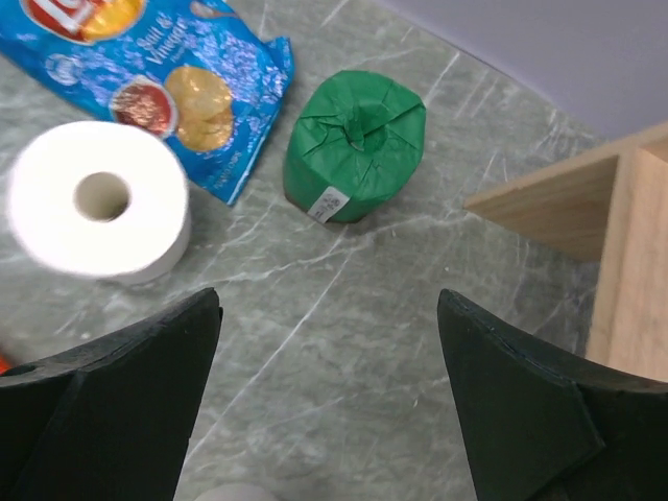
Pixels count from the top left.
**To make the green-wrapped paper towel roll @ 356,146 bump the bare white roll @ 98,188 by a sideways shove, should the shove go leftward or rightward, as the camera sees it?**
leftward

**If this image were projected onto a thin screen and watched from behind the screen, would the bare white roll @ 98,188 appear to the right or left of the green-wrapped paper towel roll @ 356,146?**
right

